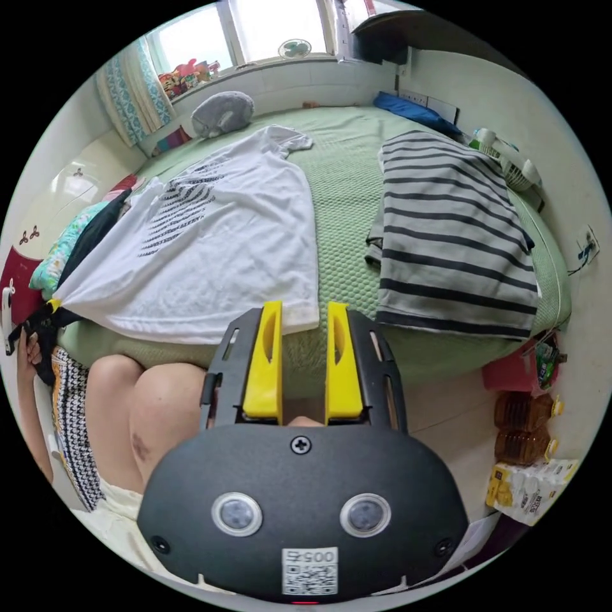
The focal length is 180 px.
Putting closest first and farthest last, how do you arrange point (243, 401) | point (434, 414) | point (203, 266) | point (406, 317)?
point (243, 401)
point (406, 317)
point (203, 266)
point (434, 414)

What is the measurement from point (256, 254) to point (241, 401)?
0.599ft

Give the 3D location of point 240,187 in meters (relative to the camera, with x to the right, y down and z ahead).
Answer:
(-0.131, -0.237, 0.284)

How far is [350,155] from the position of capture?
271mm

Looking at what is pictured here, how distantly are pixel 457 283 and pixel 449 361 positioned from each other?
9.3 cm

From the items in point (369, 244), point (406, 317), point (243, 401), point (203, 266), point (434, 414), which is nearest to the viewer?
point (243, 401)

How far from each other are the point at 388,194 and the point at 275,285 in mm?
189

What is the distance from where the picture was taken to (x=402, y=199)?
0.183 metres

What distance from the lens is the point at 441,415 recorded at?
0.454 meters

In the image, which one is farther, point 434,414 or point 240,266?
point 434,414

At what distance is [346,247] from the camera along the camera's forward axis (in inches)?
7.52

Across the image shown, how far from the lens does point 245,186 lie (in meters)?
0.280

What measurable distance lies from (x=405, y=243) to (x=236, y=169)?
0.415 metres

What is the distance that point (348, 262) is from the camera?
18.3 centimetres

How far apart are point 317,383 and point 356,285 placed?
0.357 feet

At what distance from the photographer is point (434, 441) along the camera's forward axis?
1.389 ft

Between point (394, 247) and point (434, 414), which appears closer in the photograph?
point (394, 247)

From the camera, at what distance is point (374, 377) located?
0.230ft

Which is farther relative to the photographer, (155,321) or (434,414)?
(434,414)

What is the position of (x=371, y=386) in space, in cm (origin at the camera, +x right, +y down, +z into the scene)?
(2.7, 3.2, 6.7)

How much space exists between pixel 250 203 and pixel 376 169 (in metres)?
0.229

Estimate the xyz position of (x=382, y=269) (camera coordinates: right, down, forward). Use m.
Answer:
(0.076, -0.040, 0.166)

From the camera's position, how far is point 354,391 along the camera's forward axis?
0.066 metres
